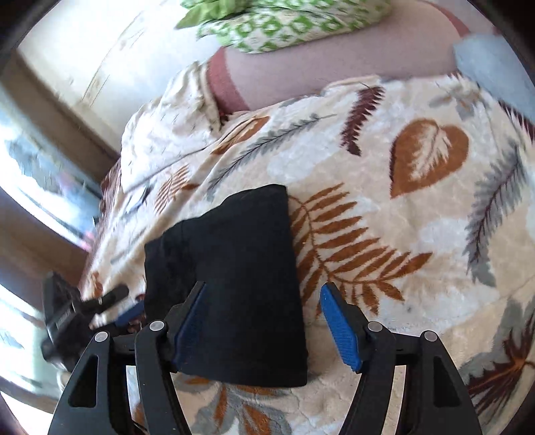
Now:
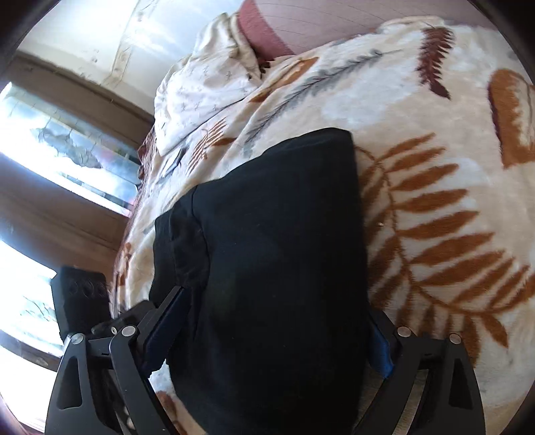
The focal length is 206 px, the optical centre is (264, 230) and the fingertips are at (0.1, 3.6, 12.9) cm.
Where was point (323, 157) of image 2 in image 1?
[269, 205]
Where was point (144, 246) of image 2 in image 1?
[119, 271]
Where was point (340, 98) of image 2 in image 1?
[281, 158]
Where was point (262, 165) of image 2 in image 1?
[231, 209]
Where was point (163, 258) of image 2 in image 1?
[155, 271]
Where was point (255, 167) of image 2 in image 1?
[226, 210]
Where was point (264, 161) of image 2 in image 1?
[232, 206]
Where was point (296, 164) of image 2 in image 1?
[250, 209]
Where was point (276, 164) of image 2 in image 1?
[239, 208]
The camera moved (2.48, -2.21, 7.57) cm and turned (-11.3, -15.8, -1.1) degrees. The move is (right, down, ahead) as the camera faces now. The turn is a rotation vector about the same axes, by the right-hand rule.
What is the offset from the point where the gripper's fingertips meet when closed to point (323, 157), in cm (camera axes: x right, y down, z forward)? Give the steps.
Match in image 1: (269, 205)
Lens distortion: small
Without the rotation = (269, 205) rotated by (11.3, 15.8, 1.1) degrees = (331, 160)
Disparity in x = 331 − 323 = 8 px, too small to triangulate
Estimated depth ≈ 11.3 cm
Right of the camera ≈ 3.5 cm
Down from the camera ≈ -4.3 cm
From the fingertips = (right, down, depth) − fingertips = (3.5, -4.3, 11.3) − (0.1, 3.6, 12.9) = (3.4, -7.9, -1.6) cm
Between the fingers? no
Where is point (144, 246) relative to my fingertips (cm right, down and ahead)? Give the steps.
Match in image 1: (119, 271)
Lens distortion: too large to triangulate
Estimated depth ≈ 29.7 cm
Right of the camera ≈ -19.8 cm
Down from the camera ≈ 2.5 cm
From the fingertips = (right, down, depth) − fingertips = (-19.8, 2.5, 29.7) − (0.1, 3.6, 12.9) = (-19.9, -1.1, 16.8) cm
Between the fingers? no
